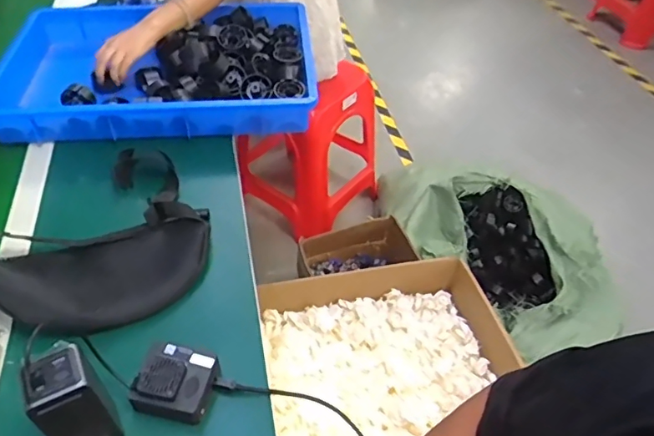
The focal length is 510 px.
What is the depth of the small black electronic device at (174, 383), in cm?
55.3
